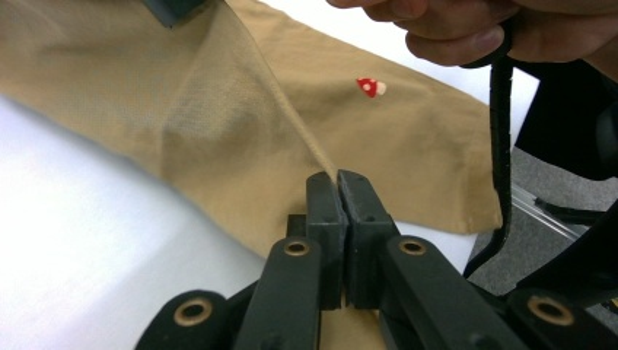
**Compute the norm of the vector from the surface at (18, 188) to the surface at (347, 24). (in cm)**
30.0 centimetres

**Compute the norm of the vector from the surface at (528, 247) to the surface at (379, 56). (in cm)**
106.2 centimetres

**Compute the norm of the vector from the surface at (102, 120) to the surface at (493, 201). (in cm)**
26.1 centimetres

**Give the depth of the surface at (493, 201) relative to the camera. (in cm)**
21.7 centimetres

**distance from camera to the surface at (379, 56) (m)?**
0.298 metres

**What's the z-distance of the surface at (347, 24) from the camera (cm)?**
32.5 centimetres

